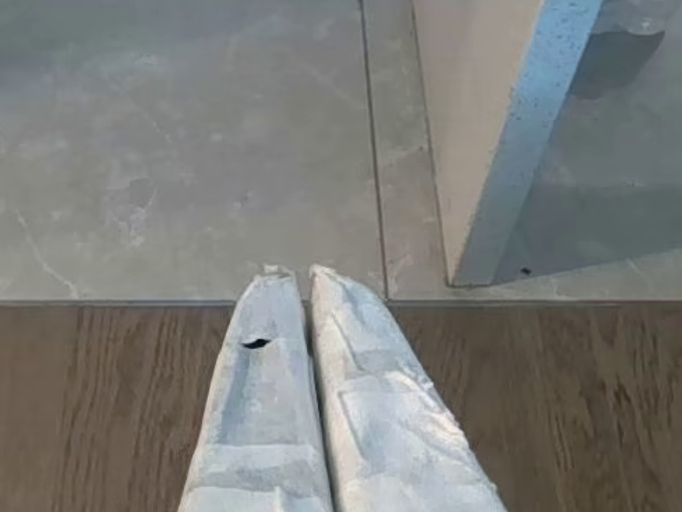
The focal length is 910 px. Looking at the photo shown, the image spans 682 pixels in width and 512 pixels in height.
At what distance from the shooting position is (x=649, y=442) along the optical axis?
0.824m

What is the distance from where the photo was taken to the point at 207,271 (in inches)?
35.01

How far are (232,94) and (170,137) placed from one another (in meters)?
0.094

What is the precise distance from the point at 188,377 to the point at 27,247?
8.86 inches

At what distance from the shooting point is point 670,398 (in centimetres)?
85.2

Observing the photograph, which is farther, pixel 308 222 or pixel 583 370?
pixel 308 222

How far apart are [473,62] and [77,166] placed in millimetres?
422

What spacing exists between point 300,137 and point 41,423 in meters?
0.422

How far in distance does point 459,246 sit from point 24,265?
42.2 cm

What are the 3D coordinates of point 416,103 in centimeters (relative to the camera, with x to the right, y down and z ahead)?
(7.8, -16.7, 105.1)

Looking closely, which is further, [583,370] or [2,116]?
[2,116]

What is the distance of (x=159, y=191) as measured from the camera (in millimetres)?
945

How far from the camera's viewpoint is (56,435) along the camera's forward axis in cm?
77.0

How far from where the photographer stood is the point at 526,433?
0.818 metres

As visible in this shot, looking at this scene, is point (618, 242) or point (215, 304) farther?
point (618, 242)

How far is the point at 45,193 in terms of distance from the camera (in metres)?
0.933

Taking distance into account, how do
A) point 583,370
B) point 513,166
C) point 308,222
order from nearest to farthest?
1. point 513,166
2. point 583,370
3. point 308,222

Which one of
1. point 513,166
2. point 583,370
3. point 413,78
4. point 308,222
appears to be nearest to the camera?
point 513,166

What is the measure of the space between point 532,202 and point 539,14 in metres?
0.362

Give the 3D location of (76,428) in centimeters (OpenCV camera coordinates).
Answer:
(-23.7, 15.3, 77.6)

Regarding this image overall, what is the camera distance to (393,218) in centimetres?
94.9

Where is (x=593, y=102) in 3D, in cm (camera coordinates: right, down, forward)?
(27.2, -16.6, 106.7)

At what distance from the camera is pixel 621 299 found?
0.913m
